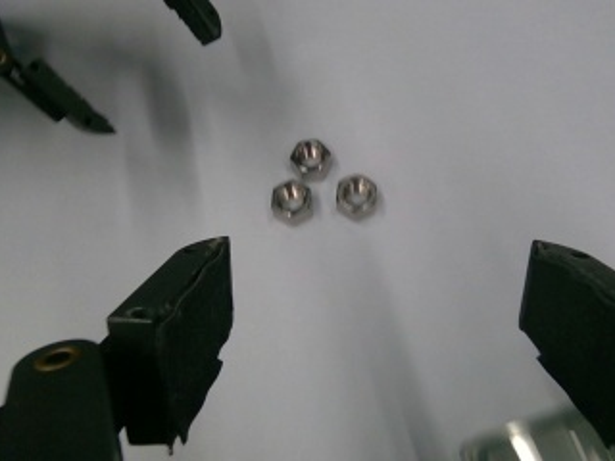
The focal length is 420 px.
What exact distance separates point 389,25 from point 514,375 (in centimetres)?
24.1

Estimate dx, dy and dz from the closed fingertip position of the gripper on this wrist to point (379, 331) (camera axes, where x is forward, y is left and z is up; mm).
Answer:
(91, -19, -43)

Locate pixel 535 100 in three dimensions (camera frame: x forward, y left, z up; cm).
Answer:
(25.4, -14.4, 8.2)

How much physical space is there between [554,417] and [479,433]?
0.115 feet

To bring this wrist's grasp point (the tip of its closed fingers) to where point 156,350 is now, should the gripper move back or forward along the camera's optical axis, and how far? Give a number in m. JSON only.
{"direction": "back", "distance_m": 0.045}

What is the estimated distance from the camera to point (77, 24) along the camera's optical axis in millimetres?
317

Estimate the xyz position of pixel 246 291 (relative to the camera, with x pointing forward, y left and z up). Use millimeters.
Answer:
(218, 31, -31)

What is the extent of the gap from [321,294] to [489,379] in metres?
0.089

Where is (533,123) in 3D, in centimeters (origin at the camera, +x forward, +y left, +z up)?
(24.7, -13.9, 6.6)

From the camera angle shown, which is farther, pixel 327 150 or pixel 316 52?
pixel 316 52

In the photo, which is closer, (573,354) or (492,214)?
(573,354)

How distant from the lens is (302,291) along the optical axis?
0.706ft

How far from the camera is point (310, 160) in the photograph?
0.243 meters

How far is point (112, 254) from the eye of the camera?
23.4 cm

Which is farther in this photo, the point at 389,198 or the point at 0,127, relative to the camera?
the point at 0,127

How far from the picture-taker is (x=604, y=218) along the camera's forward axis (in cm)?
21.8

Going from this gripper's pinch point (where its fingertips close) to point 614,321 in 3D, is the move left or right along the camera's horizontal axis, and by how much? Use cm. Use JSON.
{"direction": "right", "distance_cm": 3.6}

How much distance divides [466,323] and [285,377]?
3.60 inches

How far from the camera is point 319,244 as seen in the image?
0.225 m

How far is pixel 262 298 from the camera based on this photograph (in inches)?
8.49

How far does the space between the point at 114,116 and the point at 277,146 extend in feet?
0.362

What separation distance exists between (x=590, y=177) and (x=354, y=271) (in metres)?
0.148

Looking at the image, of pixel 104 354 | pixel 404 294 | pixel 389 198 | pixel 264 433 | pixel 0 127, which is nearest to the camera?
pixel 104 354

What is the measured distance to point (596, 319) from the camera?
0.072 metres

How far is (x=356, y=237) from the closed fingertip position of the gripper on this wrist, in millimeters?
114

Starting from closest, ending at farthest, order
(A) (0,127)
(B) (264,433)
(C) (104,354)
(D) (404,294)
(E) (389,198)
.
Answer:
(C) (104,354), (B) (264,433), (D) (404,294), (E) (389,198), (A) (0,127)

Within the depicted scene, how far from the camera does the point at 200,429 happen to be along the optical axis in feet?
0.629
